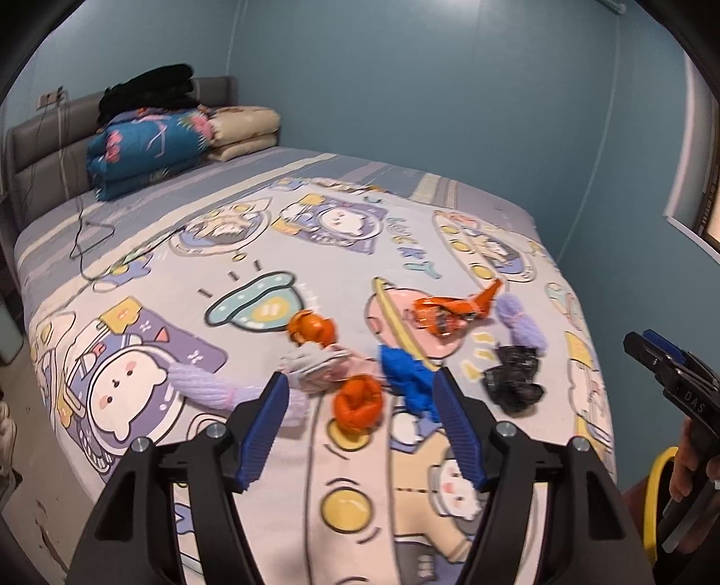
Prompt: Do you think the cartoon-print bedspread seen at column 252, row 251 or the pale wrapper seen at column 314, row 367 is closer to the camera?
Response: The pale wrapper

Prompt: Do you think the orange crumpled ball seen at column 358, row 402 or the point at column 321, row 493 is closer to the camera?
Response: The point at column 321, row 493

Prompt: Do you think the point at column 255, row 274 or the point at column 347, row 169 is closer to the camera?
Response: The point at column 255, row 274

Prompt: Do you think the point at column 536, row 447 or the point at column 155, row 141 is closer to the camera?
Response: The point at column 536, row 447

